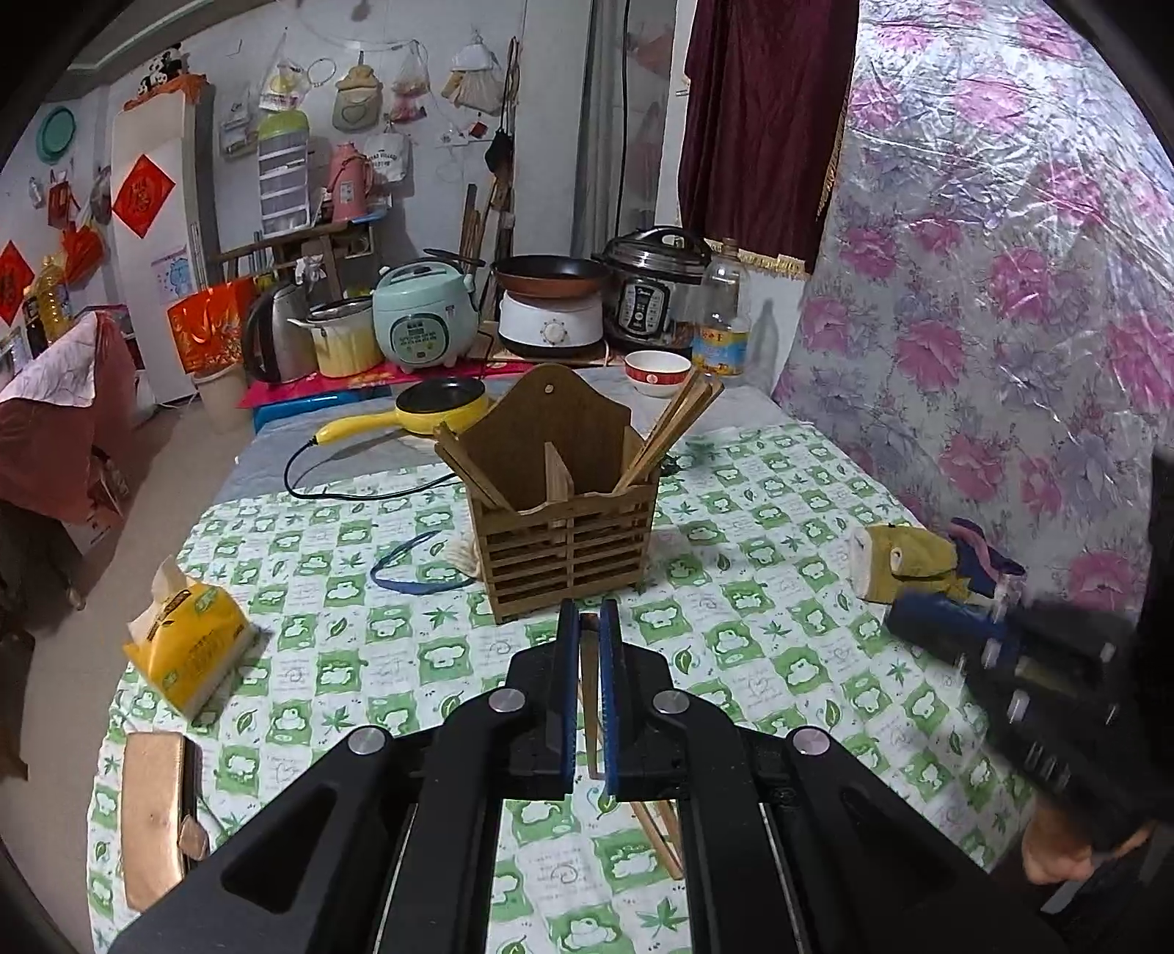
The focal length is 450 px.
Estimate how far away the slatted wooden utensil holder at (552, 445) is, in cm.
37.9
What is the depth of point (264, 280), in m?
1.456
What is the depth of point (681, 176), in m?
0.904
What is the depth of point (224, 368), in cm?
136.5
